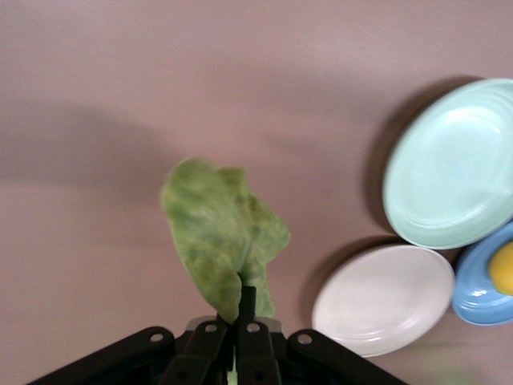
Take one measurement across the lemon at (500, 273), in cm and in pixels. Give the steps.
Physical size: about 5.7 cm
Endpoints: (500, 249), (500, 292)
Apparent size = 292 - 249 = 43 px
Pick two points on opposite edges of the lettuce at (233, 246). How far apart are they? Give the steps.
Physical size: about 9.3 cm
Endpoints: (174, 169), (269, 293)
Apparent size = sqrt((269 - 174)^2 + (293 - 169)^2) = 156 px
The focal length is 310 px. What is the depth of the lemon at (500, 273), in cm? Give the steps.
Depth = focal length * physical size / apparent size = 310 * 5.7 / 43 = 41.1 cm
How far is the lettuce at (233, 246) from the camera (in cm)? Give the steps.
Depth = focal length * physical size / apparent size = 310 * 9.3 / 156 = 18.5 cm
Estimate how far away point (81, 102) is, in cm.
27.0
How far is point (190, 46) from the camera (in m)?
0.27
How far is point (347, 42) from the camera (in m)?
0.29
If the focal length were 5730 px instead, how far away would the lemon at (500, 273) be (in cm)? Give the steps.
Depth = focal length * physical size / apparent size = 5730 * 5.7 / 43 = 759.6 cm
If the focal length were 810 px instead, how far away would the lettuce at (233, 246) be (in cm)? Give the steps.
Depth = focal length * physical size / apparent size = 810 * 9.3 / 156 = 48.3 cm
